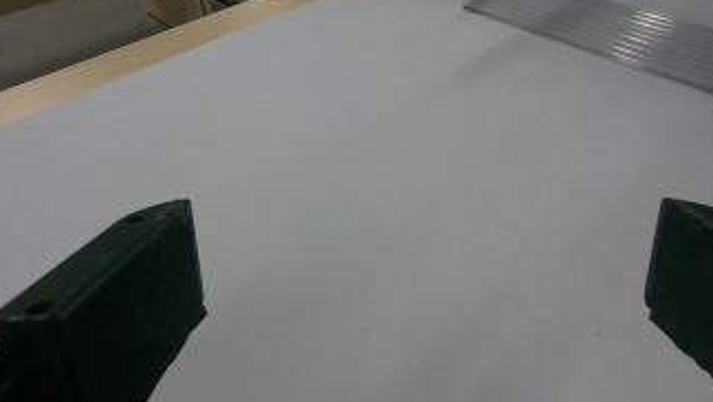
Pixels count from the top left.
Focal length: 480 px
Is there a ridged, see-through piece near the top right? Yes, a clear ridged piece is at the top right.
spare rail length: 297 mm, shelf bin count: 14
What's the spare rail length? The spare rail is 297 mm long.
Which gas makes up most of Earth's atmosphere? Nitrogen makes up most of Earth's atmosphere.
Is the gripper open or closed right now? The gripper is open, with its two fingers well apart.
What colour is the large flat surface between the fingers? White or light grey.
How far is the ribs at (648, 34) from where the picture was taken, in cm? 34.6
